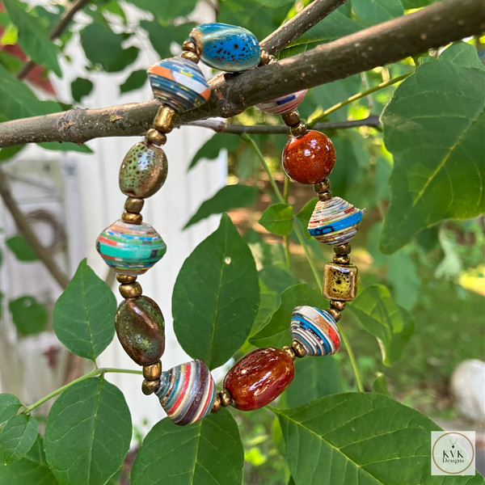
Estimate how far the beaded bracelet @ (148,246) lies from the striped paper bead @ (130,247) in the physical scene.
0.4 centimeters.
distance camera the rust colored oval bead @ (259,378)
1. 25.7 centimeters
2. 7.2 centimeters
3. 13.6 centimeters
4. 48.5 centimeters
3
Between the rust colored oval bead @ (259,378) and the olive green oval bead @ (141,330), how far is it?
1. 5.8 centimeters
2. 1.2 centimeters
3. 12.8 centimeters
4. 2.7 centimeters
4
